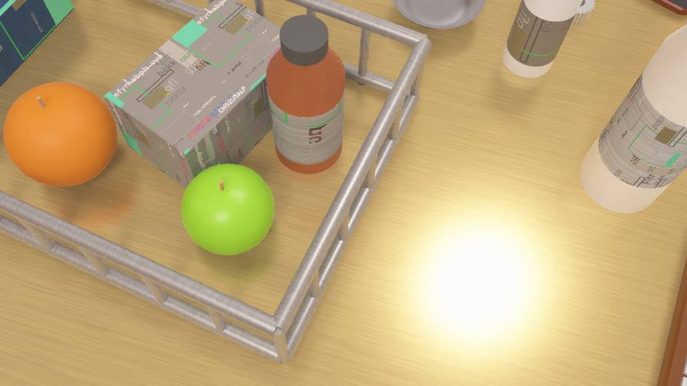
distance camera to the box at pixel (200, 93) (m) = 0.457
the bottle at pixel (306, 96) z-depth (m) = 0.425
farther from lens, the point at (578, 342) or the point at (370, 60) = point at (370, 60)
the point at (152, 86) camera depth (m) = 0.459
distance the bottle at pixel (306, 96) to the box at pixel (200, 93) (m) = 0.082
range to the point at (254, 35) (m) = 0.482
